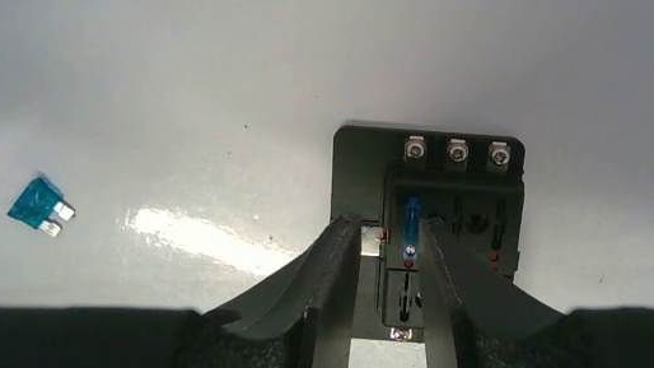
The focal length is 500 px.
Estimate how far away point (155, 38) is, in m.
0.18
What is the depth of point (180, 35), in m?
0.18
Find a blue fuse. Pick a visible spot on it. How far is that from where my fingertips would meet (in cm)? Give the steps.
Where the fingertips would meet: at (378, 227), depth: about 14.9 cm
Blue fuse: at (40, 201), depth: about 19.2 cm
Ahead = object depth - fingertip depth = 19.2 - 14.9 = 4.3 cm
Right of the fingertips: about -13.4 cm
Down from the fingertips: about -0.4 cm
Distance = sqrt(ahead^2 + right^2 + down^2) = sqrt(4.3^2 + (-13.4)^2 + (-0.4)^2) = 14.1 cm
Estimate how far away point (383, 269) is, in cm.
18.3
